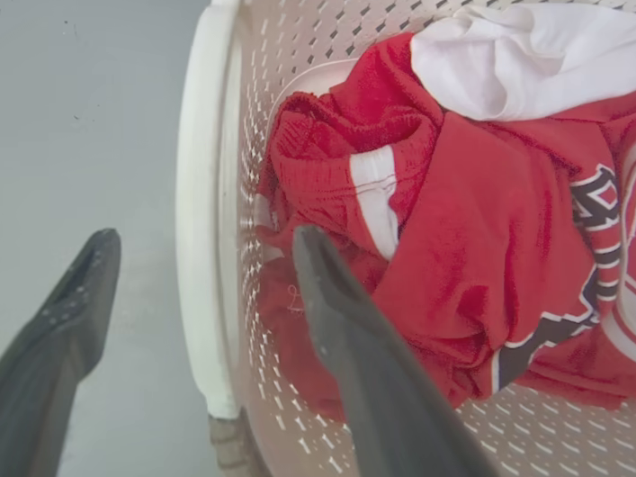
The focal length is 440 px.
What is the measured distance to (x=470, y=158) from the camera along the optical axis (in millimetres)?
244

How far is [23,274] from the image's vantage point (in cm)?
21.7

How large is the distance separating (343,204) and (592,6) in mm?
162

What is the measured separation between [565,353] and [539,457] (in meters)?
0.070

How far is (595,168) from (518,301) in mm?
85

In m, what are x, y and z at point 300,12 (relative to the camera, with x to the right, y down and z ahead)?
(-0.007, -0.101, 0.193)

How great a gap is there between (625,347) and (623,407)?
1.30 inches

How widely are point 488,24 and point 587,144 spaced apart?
8.3 centimetres

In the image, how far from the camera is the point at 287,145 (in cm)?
24.1

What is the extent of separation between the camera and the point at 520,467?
0.221 metres

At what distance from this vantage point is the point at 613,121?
276mm

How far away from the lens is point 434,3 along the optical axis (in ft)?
0.769

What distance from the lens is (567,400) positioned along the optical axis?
27.7 cm

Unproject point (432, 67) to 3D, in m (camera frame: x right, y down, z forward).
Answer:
(0.062, -0.095, 0.255)

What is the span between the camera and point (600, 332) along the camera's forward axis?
0.900ft

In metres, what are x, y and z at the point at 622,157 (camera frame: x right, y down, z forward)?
(0.167, -0.046, 0.277)

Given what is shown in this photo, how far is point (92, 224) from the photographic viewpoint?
0.225 meters
